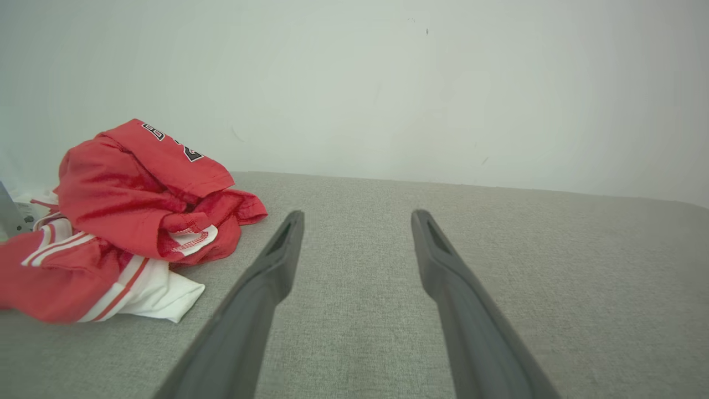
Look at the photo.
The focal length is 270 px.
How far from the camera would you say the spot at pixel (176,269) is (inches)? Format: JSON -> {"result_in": 9.5}
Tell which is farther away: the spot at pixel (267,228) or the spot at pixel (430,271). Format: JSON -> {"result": "spot at pixel (267,228)"}
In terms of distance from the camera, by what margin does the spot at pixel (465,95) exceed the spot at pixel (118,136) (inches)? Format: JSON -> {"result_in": 12.1}
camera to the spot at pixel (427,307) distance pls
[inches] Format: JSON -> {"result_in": 8.5}
